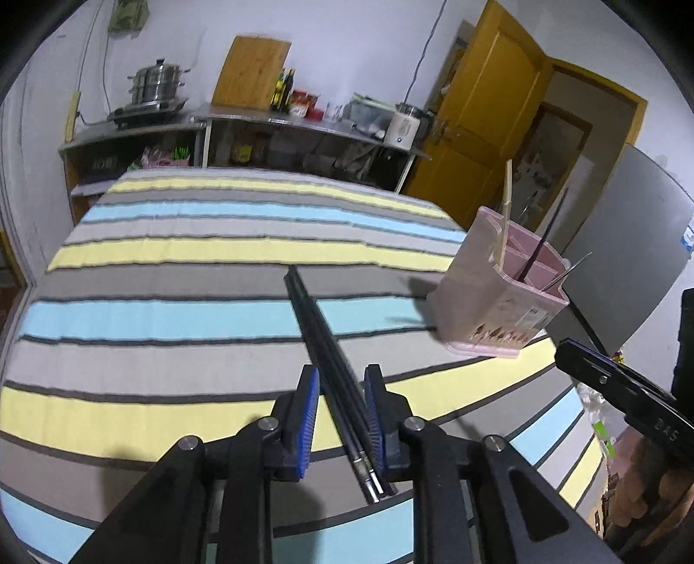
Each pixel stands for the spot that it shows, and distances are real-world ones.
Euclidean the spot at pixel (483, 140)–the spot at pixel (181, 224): 1.780 m
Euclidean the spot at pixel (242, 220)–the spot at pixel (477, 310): 0.315 m
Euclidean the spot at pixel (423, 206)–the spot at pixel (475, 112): 1.185 m
